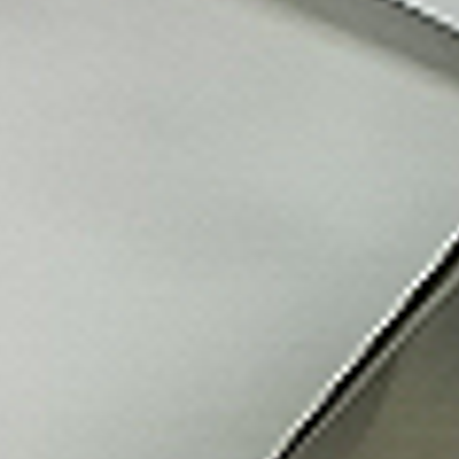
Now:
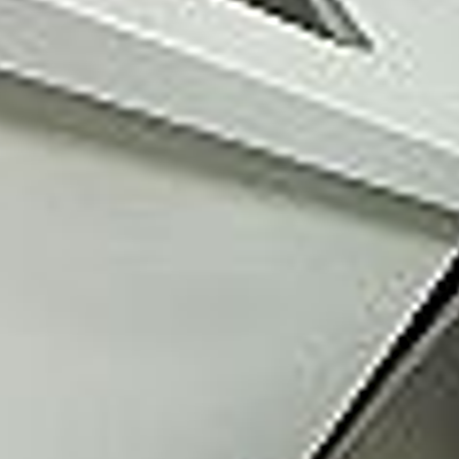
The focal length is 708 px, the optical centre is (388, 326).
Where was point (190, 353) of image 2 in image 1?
[278, 209]
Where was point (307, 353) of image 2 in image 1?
[388, 224]
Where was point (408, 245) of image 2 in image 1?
out of view
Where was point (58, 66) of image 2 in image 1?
out of view
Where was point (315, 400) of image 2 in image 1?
[388, 275]
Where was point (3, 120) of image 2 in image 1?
out of view
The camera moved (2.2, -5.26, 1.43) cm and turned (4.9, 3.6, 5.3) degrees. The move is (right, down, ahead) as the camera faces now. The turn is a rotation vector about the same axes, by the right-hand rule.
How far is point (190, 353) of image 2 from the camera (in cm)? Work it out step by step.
Match in image 1: (278, 209)
Lens distortion: small
Corrected for the turn = (278, 209) rotated by (-4.9, -3.6, -5.3) degrees = (226, 282)
Disparity in y = 282 - 353 = -71 px
Pixels from centre = 282 - 326 = -44 px
Depth = (focal length · move down - pixels from centre · move ahead) / disparity = (708 · (-5.26) - (-44) · 1.43) / (-71) = (-3724.08 - (-62.92)) / (-71) = -3661.16 / (-71) = 51.6 cm
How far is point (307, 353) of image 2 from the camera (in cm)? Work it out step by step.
Match in image 1: (388, 224)
Lens distortion: small
Corrected for the turn = (388, 224) rotated by (-4.9, -3.6, -5.3) degrees = (337, 287)
Disparity in y = 287 - 353 = -66 px
Pixels from centre = 287 - 326 = -39 px
Depth = (focal length · move down - pixels from centre · move ahead) / disparity = (708 · (-5.26) - (-39) · 1.43) / (-66) = (-3724.08 - (-55.77)) / (-66) = -3668.31 / (-66) = 55.6 cm
